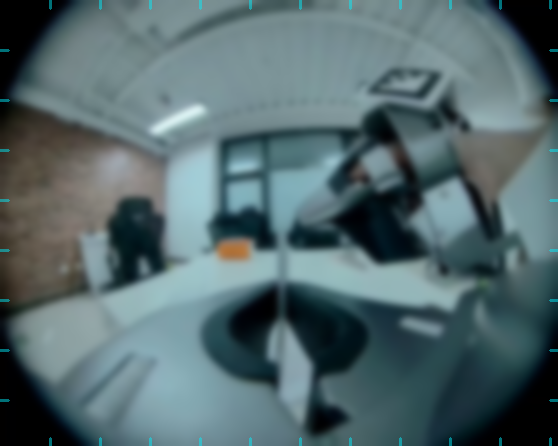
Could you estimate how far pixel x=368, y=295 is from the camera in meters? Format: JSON {"value_m": 0.23}
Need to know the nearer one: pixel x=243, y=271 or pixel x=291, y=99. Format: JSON {"value": "pixel x=243, y=271"}
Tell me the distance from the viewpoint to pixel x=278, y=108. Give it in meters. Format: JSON {"value_m": 1.93}
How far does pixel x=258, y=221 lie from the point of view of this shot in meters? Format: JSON {"value_m": 2.22}
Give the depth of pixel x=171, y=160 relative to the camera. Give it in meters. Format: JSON {"value_m": 2.32}
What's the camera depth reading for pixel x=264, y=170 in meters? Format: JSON {"value_m": 2.38}
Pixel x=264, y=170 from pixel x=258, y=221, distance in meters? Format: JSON {"value_m": 0.96}
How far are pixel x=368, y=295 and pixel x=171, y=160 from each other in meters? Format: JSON {"value_m": 3.70}
